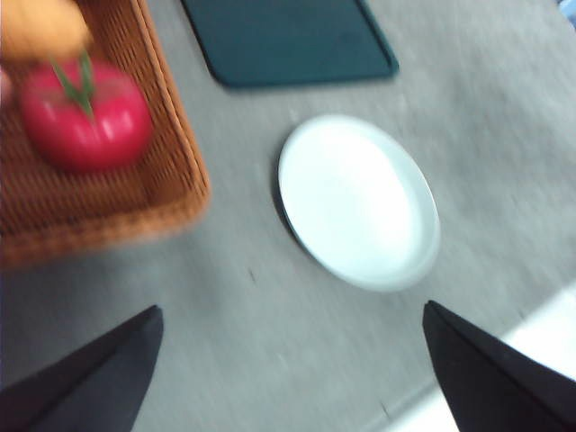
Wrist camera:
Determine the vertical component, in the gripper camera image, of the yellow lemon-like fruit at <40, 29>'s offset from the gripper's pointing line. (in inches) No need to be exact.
up: 4
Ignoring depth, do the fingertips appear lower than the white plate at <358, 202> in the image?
yes
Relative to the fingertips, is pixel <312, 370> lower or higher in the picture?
lower
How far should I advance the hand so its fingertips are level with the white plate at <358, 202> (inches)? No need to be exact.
12
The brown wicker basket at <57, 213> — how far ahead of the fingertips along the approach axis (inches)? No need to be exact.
7
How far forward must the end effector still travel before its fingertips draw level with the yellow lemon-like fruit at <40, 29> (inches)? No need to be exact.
9
